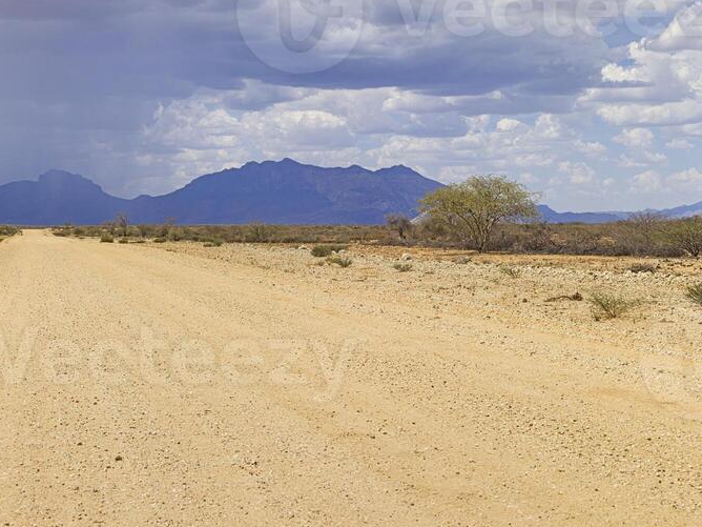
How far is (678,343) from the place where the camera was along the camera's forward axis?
56.5ft

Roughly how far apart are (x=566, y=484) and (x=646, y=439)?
6.24 ft

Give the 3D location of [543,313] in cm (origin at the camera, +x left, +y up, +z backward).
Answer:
(-294, -81, -2153)

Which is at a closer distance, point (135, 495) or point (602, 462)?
point (135, 495)

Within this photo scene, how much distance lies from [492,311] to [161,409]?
1122 cm

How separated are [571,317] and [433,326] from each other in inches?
124

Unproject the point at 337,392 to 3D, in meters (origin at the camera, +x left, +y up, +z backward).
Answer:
(0.26, -1.28, -12.33)

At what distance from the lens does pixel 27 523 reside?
288 inches

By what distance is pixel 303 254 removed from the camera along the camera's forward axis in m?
52.1

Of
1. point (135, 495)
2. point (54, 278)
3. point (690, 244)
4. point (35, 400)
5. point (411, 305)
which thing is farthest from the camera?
point (690, 244)

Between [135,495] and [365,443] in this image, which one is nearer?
[135,495]

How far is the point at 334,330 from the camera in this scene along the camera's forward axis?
708 inches

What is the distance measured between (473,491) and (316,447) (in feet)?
5.40

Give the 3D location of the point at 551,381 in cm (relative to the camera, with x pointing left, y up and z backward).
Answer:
(-189, -120, -1342)

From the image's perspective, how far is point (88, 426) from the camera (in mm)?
10334

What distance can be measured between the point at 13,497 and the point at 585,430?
16.3ft

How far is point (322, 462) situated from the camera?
9238mm

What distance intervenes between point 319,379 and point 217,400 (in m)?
1.70

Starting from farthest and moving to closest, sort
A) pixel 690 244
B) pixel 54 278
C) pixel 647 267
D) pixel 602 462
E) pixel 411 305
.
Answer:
pixel 690 244 > pixel 647 267 > pixel 54 278 > pixel 411 305 > pixel 602 462

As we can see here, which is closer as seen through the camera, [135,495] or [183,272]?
[135,495]

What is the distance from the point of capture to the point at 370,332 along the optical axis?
58.2 feet

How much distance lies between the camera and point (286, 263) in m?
42.6

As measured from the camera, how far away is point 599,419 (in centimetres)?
1129
